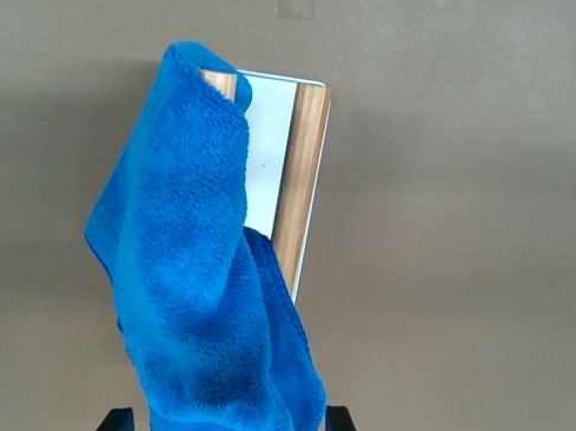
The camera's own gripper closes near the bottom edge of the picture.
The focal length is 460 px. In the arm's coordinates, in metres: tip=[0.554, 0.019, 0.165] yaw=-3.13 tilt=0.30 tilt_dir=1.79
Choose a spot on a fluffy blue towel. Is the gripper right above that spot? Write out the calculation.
Fluffy blue towel: pixel (212, 330)
Spot straight below the gripper: (229, 385)
Error right in the image ≈ -0.006 m
Error up in the image ≈ 0.023 m
Image right, in the arm's axes = (cos(yaw), sin(yaw)) = (cos(-3.13), sin(-3.13)) = (-1.000, -0.012)
Image up, in the arm's axes = (-sin(yaw), cos(yaw)) = (0.012, -1.000)
Move = error right × image right + error up × image up = -0.006 × (-1.000, -0.012) + 0.023 × (0.012, -1.000) = (0.006, -0.023) m
Target = tip + move = (0.554, 0.019) + (0.006, -0.023) = (0.560, -0.004) m
Length of the move = √(0.006² + (-0.023)²) = 0.024 m
Lined up (within 0.02 m)? 0.024 ≥ 0.02, so no
